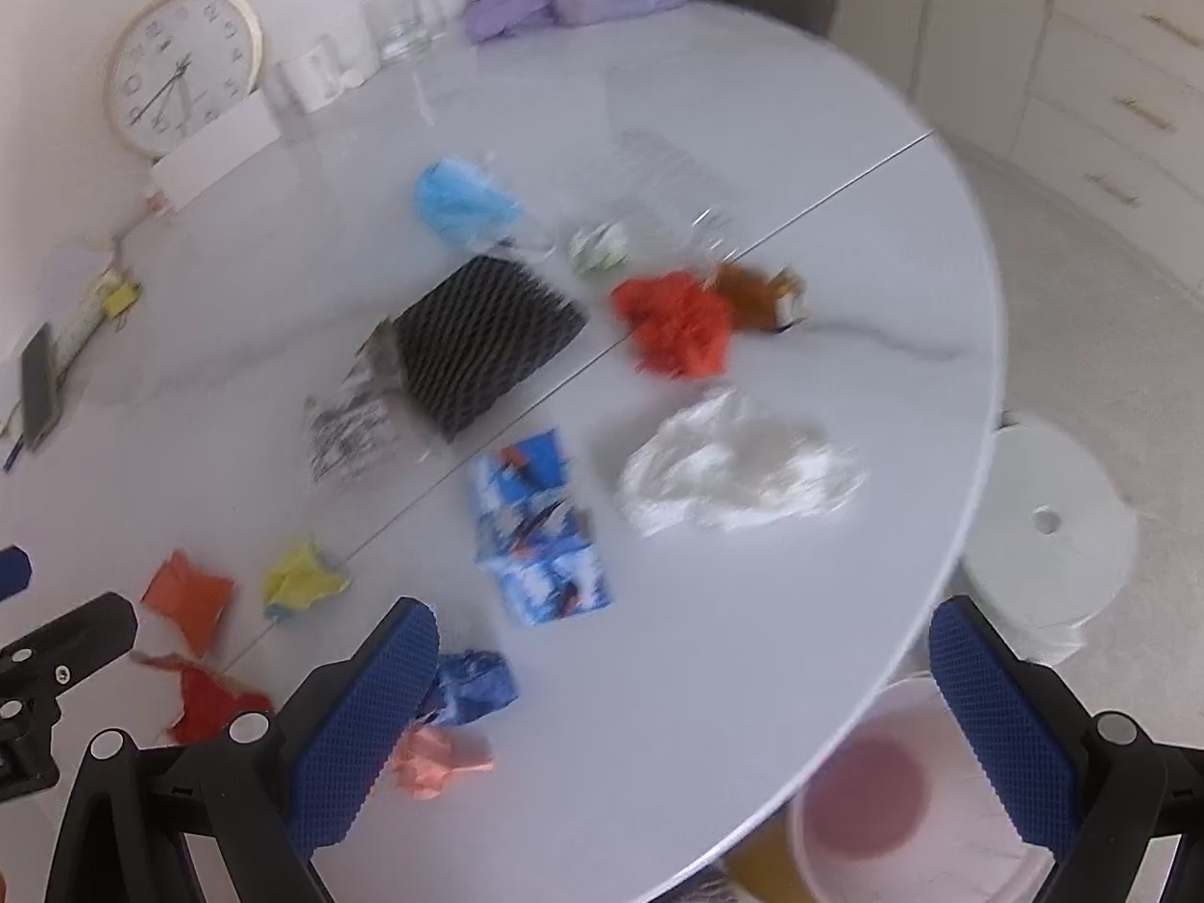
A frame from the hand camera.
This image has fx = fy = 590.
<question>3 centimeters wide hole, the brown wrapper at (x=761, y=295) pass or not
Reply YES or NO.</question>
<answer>NO</answer>
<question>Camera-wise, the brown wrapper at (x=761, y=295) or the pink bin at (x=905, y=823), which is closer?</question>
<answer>The brown wrapper</answer>
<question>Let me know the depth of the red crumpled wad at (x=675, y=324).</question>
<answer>32.4 centimeters</answer>
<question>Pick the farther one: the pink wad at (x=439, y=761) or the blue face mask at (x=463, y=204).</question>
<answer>The blue face mask</answer>
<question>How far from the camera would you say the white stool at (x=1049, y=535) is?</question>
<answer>60.4 centimeters</answer>
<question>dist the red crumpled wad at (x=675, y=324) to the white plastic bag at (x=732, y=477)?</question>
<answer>9.2 centimeters</answer>
